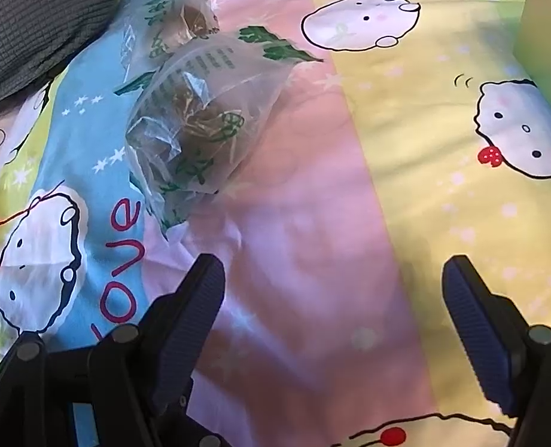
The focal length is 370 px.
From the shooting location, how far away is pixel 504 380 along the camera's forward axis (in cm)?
6.5

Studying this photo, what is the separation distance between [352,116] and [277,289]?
98 millimetres

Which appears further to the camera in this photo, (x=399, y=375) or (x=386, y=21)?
(x=386, y=21)

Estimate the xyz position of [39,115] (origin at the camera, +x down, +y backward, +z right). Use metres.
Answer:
(-0.091, -0.293, -0.235)

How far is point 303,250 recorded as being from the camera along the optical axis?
0.161 metres

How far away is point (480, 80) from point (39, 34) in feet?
1.224

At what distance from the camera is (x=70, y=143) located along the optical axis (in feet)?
0.815

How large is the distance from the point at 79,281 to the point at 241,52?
0.151 metres

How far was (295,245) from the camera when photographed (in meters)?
0.163

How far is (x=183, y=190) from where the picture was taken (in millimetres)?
157

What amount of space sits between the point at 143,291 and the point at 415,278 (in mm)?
128

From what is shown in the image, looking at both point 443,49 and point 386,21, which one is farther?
point 386,21

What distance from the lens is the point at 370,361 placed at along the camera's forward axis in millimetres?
133

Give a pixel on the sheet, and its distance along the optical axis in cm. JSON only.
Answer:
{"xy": [395, 146], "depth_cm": 16.9}

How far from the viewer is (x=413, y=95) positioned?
0.179 metres

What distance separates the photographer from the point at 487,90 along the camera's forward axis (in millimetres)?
166

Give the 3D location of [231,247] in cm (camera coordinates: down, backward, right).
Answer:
(1.2, -17.1, -2.1)
